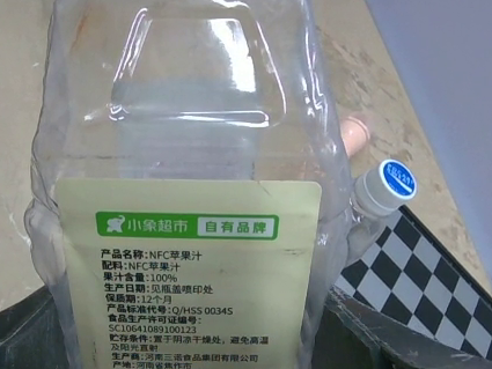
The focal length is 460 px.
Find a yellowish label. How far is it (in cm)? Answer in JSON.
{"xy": [189, 270], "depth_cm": 9.5}
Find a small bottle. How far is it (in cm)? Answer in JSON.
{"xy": [387, 186], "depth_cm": 27.7}
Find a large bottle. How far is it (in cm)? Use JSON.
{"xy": [185, 71], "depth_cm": 9.6}
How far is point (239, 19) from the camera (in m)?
0.101
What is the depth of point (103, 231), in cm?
9.1
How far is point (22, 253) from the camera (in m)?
0.379
